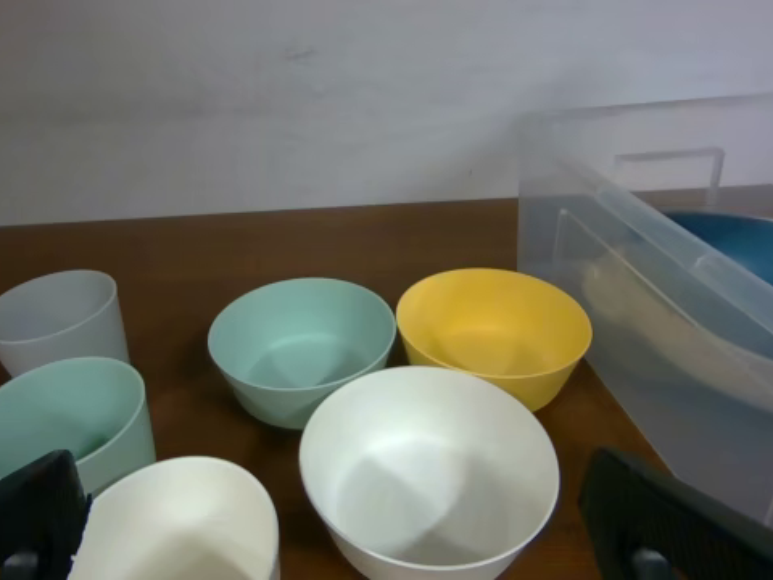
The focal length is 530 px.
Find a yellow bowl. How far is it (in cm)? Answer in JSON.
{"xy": [491, 324], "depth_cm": 39.0}
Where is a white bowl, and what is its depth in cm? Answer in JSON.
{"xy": [430, 464], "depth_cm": 28.3}
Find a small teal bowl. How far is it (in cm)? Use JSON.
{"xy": [301, 335], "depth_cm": 39.3}
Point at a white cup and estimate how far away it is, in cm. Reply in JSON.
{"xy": [49, 308], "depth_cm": 33.5}
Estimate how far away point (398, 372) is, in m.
0.287
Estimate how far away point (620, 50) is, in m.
0.527
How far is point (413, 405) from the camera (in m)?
0.289
